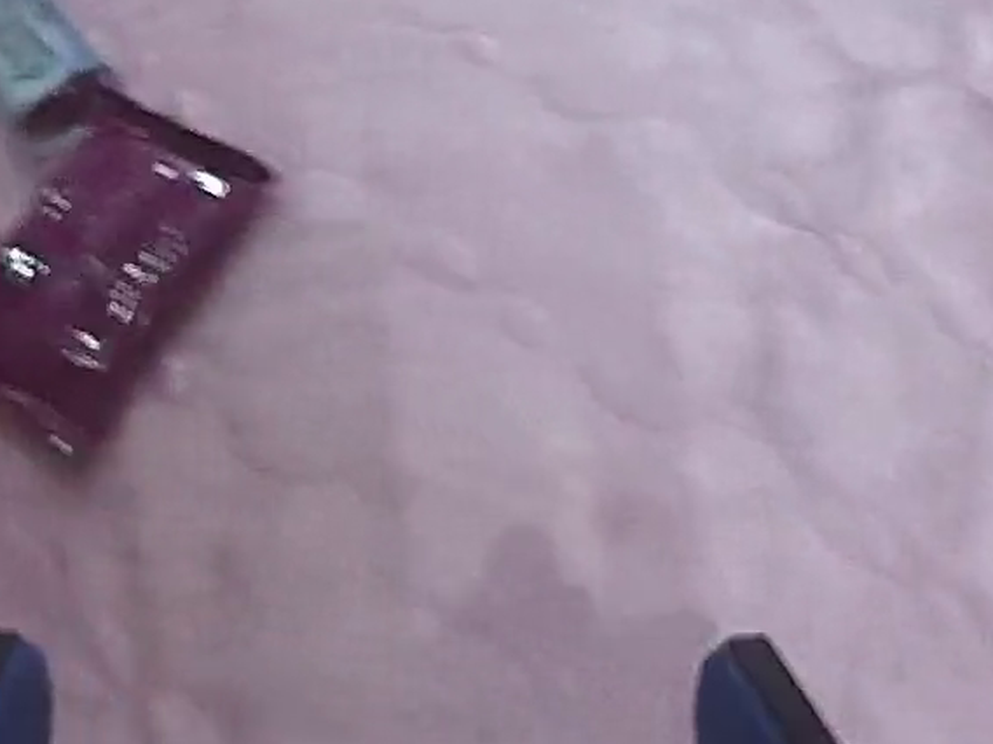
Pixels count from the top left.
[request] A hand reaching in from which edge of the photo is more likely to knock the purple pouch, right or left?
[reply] left
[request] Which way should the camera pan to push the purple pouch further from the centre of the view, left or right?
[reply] right
